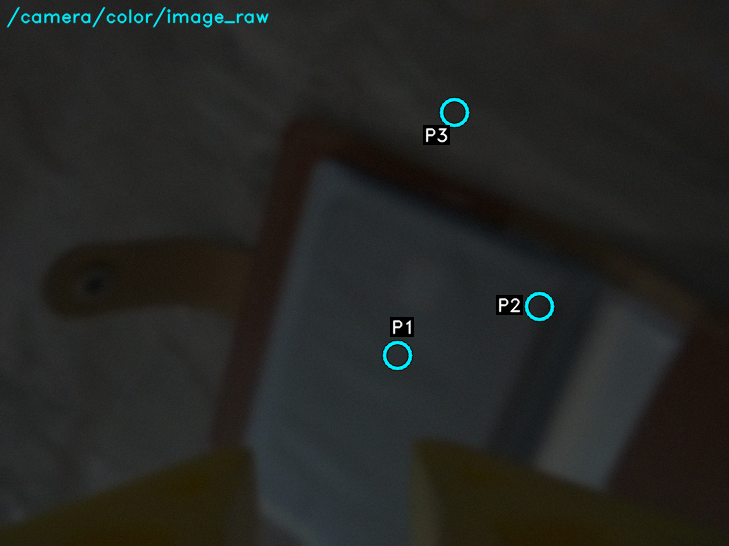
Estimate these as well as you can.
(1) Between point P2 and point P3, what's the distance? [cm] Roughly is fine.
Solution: 5 cm
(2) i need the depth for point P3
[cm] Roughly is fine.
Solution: 16 cm
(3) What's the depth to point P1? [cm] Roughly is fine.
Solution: 16 cm
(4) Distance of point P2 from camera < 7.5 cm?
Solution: Nope
